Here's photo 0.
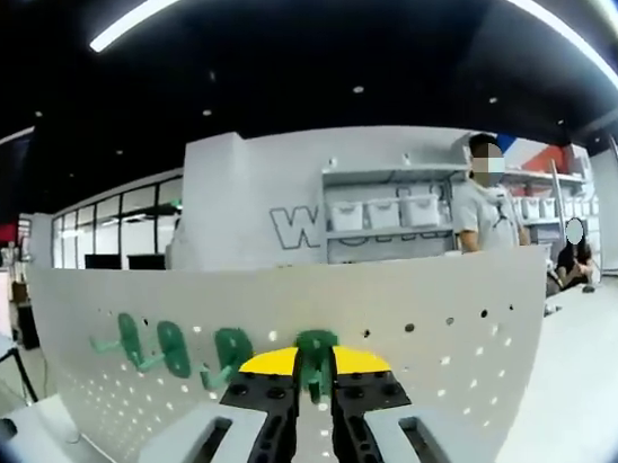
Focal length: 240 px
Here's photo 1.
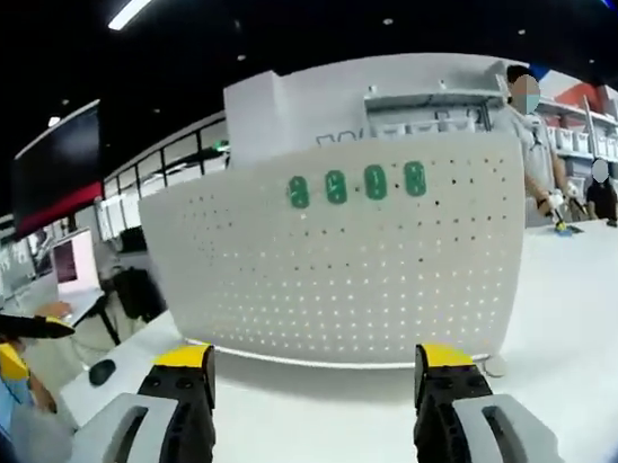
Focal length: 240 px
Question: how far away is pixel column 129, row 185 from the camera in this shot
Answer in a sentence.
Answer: It's roughly 449.7cm from the lens.

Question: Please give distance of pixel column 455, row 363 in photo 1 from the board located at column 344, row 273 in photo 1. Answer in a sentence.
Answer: It comes to 26.2cm.

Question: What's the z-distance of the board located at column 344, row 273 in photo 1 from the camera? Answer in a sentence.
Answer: It's 33.8cm away.

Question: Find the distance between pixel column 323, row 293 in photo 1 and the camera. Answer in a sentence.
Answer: That's 35.7cm.

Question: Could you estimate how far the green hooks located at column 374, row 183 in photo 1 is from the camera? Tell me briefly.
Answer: About 29.4cm from the camera.

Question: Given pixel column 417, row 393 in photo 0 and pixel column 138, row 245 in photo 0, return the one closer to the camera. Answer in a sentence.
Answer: I'd say pixel column 417, row 393 in photo 0.

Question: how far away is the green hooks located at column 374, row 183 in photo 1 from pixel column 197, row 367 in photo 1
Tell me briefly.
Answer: ~27.8cm

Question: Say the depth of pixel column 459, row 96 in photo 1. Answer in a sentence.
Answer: Pixel column 459, row 96 in photo 1 sits about 176.6cm away.

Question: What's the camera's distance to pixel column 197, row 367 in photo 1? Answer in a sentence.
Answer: That's 8.0cm.

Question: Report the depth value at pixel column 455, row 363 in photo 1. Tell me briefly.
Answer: About 7.6cm from the camera.

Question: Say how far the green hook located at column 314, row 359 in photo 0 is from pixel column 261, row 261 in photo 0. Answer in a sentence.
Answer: They're about 266.5cm apart.

